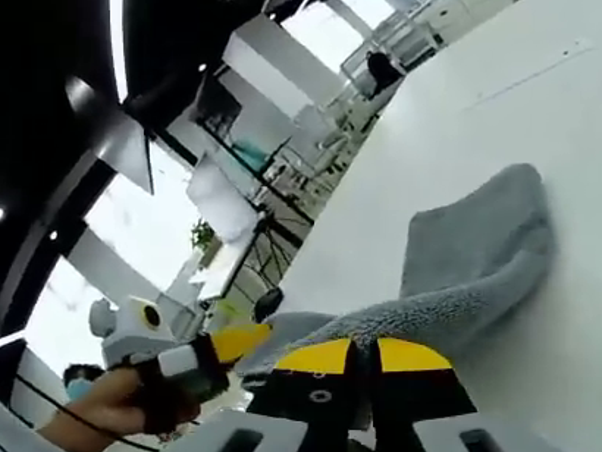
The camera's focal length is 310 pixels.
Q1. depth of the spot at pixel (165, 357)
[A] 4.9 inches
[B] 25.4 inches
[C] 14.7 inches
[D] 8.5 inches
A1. D

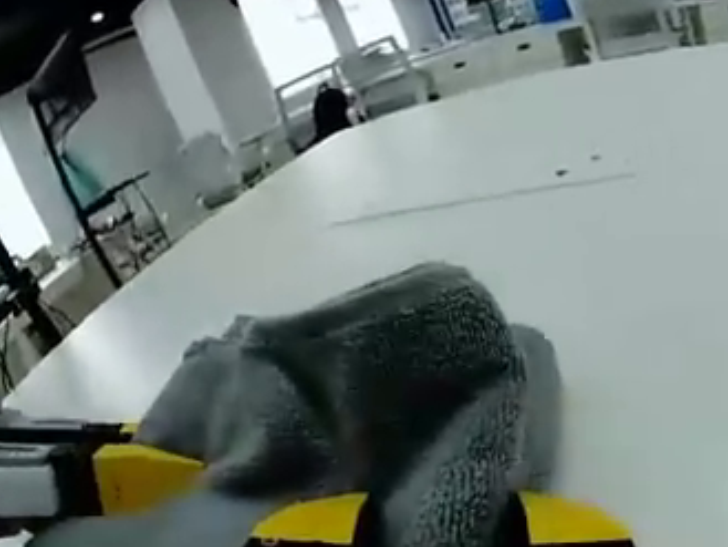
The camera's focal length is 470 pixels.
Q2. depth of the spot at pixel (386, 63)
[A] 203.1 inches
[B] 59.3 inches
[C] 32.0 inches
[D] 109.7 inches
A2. D

